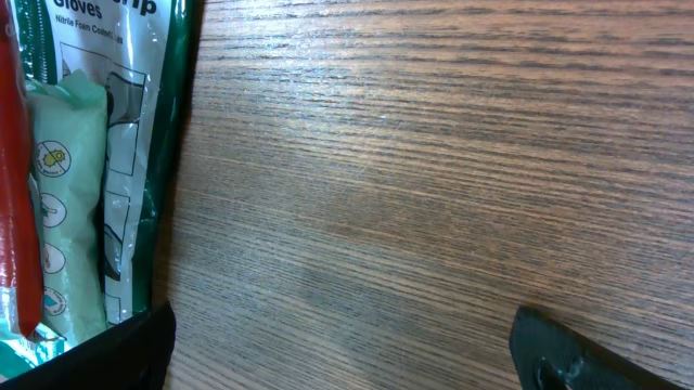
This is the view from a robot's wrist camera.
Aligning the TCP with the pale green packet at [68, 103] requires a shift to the left.
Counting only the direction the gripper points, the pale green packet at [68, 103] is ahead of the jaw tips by 0.054 m.
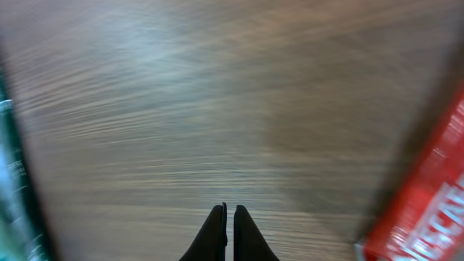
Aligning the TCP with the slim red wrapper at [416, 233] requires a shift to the right.
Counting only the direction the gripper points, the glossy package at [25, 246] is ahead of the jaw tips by 0.067 m.
